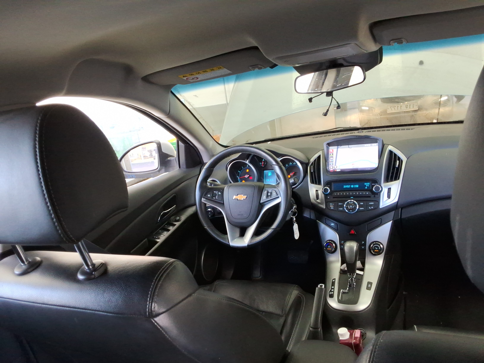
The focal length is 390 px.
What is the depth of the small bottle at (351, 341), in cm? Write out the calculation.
Edge pixels: (358, 329), (358, 355)
Real size ≈ 7.9 cm
Size in the image = 355 - 329 = 26 px
Distance from the camera = focal length × real size / size in the image = 390 × 7.9 / 26 = 118.5 cm
